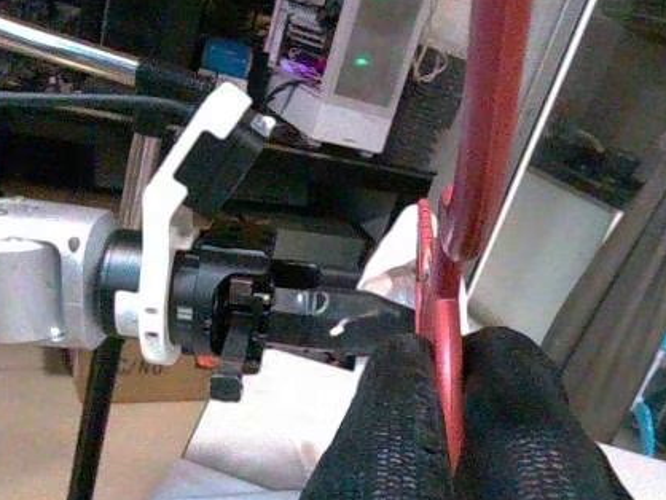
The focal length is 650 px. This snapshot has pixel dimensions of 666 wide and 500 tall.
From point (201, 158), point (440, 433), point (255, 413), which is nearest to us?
point (440, 433)

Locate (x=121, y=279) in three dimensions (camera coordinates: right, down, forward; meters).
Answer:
(-0.085, 0.012, 0.266)

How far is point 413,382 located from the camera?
7.3 centimetres

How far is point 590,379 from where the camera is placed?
121.0 centimetres

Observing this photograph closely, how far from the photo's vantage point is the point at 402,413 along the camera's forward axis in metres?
0.067

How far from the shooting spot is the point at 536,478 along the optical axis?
2.32 inches

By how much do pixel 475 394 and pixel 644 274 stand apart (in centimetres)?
124.0

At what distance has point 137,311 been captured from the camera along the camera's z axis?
0.261 meters

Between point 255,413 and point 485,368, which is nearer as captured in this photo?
point 485,368

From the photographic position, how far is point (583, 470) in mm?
59

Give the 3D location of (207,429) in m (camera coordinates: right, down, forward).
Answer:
(-0.081, 0.117, 0.416)

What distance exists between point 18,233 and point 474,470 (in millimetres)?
236

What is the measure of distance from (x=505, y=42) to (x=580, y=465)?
0.042 meters

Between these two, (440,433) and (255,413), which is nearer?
(440,433)

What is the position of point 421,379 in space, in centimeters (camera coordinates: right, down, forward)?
(1.0, 1.5, 7.4)

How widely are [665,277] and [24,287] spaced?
116.7cm

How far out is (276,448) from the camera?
419mm

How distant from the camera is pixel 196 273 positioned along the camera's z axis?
257 mm

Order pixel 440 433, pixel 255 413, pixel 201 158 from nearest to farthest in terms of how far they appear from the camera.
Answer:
pixel 440 433 < pixel 201 158 < pixel 255 413

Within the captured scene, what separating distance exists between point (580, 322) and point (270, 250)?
114.0cm

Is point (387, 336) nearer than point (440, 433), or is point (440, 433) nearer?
point (440, 433)

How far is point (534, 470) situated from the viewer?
0.060 metres

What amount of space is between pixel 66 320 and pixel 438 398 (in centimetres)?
23.0
